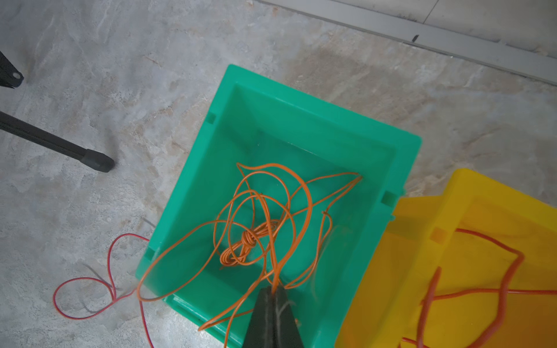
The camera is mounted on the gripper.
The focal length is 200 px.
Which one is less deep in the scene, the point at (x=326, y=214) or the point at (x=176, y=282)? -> The point at (x=176, y=282).
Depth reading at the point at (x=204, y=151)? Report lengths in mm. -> 126 mm.
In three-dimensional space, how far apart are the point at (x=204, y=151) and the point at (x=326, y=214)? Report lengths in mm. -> 117 mm.
